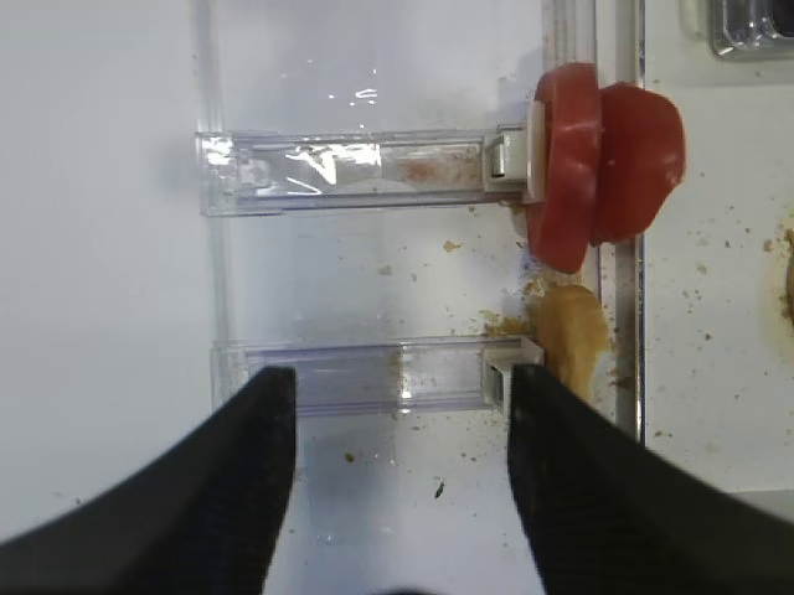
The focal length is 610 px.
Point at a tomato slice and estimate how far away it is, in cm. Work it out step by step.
Position in the image: (643, 161)
Opposite edges: (635, 235), (645, 90)
Size in the image = √((645 − 635)² + (235 − 90)²) = 145 px
Real size ≈ 5.4 cm
Distance from the camera = focal length × real size ÷ size in the image = 610 × 5.4 ÷ 145 = 22.7 cm
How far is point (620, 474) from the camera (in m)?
0.08
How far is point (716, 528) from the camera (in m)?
0.06
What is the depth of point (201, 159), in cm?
29.2
